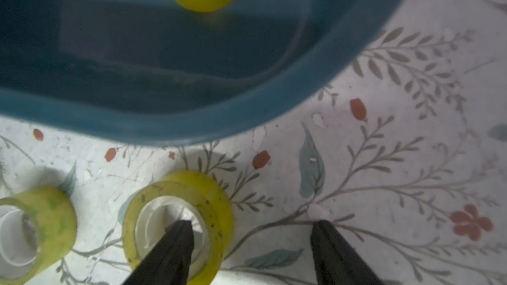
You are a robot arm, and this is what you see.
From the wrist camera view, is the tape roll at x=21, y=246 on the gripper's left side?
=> Yep.
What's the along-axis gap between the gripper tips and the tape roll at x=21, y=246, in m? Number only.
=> 0.012
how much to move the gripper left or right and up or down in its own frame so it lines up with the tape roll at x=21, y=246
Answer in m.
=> 0.130 to the left, 0.028 down
